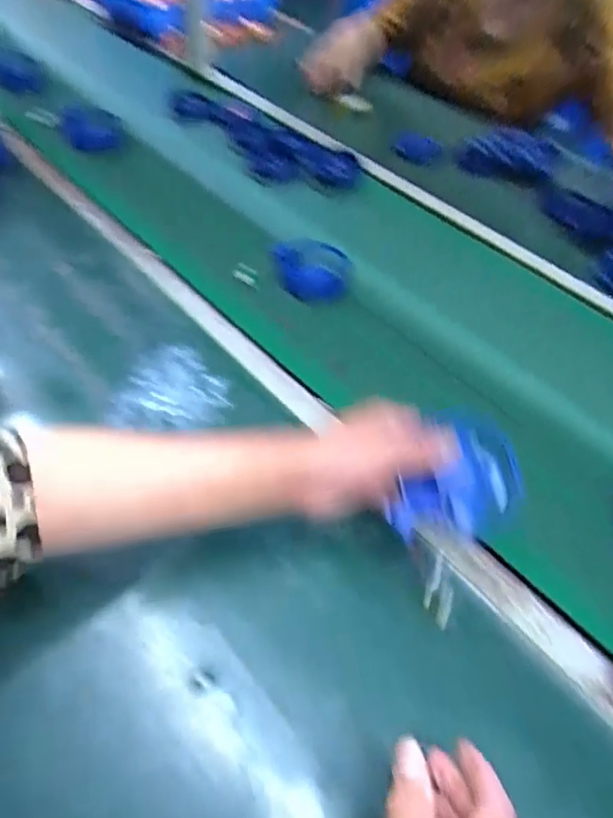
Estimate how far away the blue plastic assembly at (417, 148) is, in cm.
88.1
